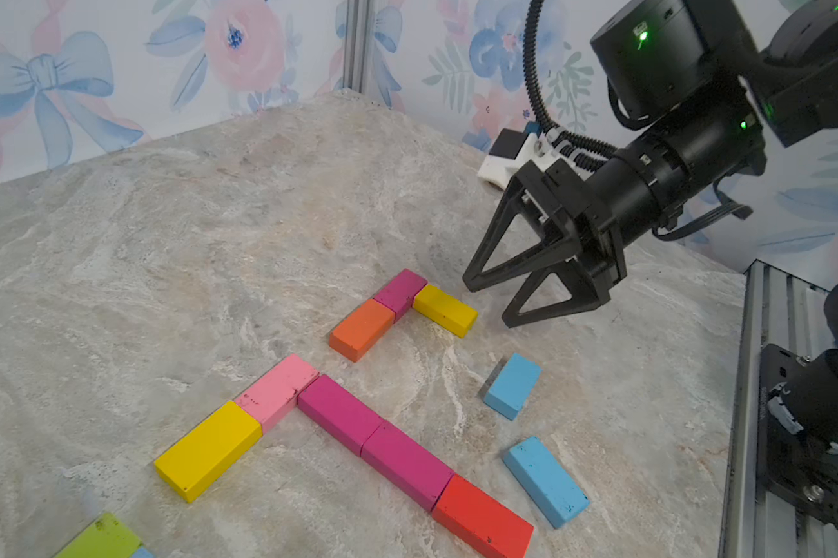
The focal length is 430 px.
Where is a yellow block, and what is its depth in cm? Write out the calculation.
Position in the image: (445, 310)
Edge pixels: (418, 294), (472, 326)
Apparent size = sqrt((472 - 418)^2 + (326 - 294)^2) = 63 px
True size: about 5.9 cm
Depth = focal length * true size / apparent size = 430 * 5.9 / 63 = 40.3 cm
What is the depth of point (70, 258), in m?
0.388
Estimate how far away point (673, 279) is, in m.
0.538
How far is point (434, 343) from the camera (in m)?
0.398
